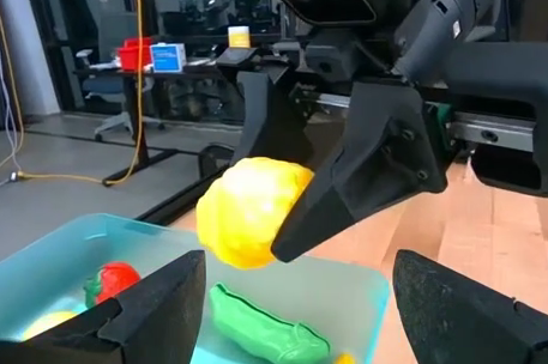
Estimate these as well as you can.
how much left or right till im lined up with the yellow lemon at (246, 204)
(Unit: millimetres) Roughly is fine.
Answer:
left by 19 mm
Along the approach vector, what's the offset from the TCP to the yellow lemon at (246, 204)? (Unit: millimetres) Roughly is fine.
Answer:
55 mm
